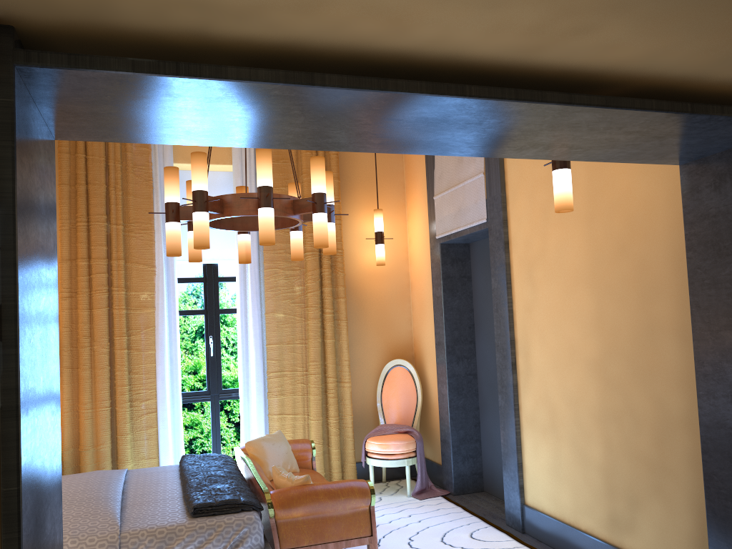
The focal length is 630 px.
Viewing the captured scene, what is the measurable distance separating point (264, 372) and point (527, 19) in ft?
15.1

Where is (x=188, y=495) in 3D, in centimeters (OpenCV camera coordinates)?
(-98, 115, 350)

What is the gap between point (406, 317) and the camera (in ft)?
20.4

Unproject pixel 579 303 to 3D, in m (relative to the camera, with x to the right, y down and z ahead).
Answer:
(1.27, 0.09, 3.76)

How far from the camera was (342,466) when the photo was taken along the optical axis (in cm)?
578

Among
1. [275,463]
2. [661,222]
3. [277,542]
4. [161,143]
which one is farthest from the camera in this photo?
[275,463]

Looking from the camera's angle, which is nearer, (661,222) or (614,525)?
(661,222)

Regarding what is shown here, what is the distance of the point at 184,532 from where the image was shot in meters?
3.17

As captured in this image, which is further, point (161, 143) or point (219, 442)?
point (219, 442)

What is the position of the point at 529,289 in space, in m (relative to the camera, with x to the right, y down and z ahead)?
(1.10, 0.01, 4.27)

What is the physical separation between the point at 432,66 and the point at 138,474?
3602 mm

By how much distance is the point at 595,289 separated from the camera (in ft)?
11.9

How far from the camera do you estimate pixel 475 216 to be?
4843 mm

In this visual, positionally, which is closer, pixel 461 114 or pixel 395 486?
pixel 461 114

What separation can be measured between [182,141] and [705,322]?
2168mm

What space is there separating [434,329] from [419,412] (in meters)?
0.80

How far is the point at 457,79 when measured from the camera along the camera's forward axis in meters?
1.87

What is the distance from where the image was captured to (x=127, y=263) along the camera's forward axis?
5.32 meters

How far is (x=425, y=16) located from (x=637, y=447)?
2698 millimetres

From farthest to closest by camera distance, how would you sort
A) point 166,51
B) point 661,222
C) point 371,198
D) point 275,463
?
point 371,198 → point 275,463 → point 661,222 → point 166,51

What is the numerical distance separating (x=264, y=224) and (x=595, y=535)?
102 inches

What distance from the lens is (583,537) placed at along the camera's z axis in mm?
3752

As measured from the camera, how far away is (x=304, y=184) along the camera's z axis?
19.0 ft
